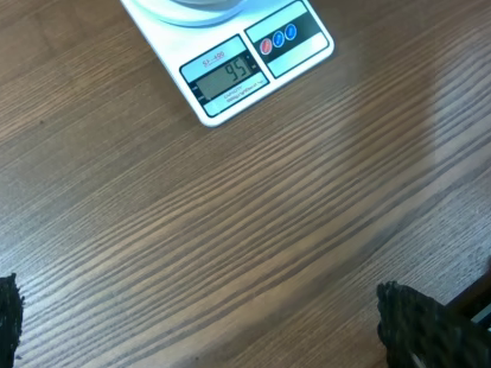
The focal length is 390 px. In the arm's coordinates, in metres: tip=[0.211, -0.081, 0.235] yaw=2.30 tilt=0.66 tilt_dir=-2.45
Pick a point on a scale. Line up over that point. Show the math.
Scale: pixel (235, 46)
Going straight down, the gripper lands at: (197, 260)
Offset right in the picture ≈ 0.032 m
Offset up in the picture ≈ 0.192 m
Picture right, in the arm's axes = (cos(yaw), sin(yaw)) = (cos(2.30), sin(2.30)) = (-0.666, 0.746)
Picture up, in the arm's axes = (-sin(yaw), cos(yaw)) = (-0.746, -0.666)
Move = offset right × picture right + offset up × picture up = 0.032 × (-0.666, 0.746) + 0.192 × (-0.746, -0.666) = (-0.165, -0.104) m
Goal = tip + move = (0.211, -0.081) + (-0.165, -0.104) = (0.046, -0.185) m
Distance to move = √((-0.165)² + (-0.104)²) = 0.195 m
Already lined up (within 0.02 m)? 0.195 ≥ 0.02, so no
